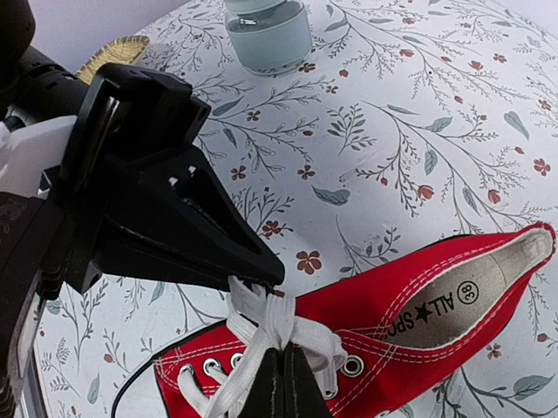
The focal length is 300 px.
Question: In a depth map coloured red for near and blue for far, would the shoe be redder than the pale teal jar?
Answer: Yes.

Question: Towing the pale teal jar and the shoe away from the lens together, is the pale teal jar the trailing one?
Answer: No.

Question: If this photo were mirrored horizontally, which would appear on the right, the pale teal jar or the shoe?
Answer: The pale teal jar.

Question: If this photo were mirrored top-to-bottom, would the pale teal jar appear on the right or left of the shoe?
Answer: Left.

